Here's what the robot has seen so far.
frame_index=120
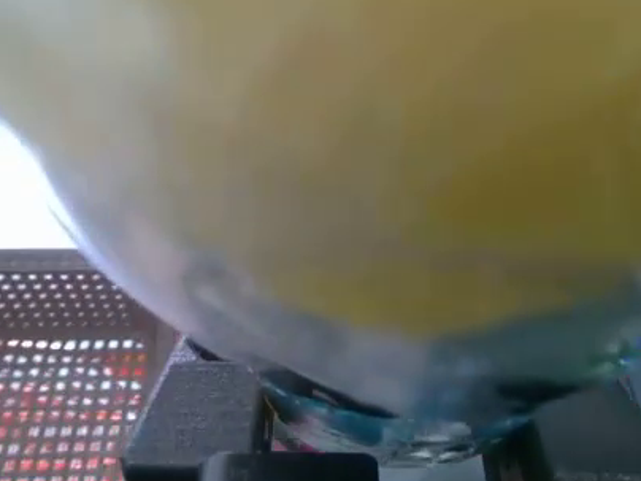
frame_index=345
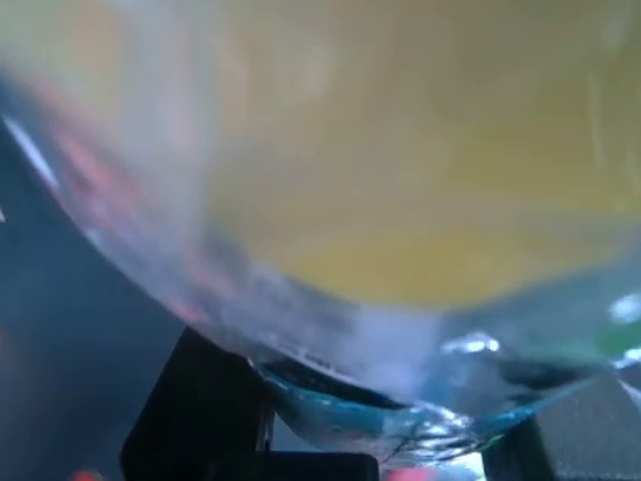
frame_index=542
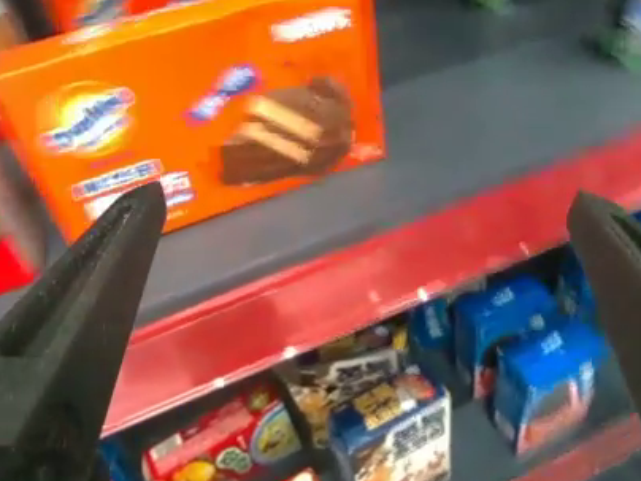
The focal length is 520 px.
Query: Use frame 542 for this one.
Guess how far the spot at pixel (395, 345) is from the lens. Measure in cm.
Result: Around 48.4 cm
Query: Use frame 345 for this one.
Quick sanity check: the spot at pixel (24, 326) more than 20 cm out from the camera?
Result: Yes
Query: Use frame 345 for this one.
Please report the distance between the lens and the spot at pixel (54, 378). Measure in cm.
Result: Around 30.8 cm
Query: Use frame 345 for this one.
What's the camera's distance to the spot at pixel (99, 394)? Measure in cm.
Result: Around 30.8 cm
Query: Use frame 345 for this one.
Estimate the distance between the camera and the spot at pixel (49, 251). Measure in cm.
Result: Around 35.0 cm
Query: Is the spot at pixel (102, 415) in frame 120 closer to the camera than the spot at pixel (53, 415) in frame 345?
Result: No
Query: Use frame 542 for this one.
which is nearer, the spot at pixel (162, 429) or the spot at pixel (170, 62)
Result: The spot at pixel (170, 62)
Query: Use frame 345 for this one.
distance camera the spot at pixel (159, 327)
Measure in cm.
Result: Around 33.5 cm
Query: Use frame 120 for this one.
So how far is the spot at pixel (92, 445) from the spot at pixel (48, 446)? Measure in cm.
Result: Around 3.0 cm
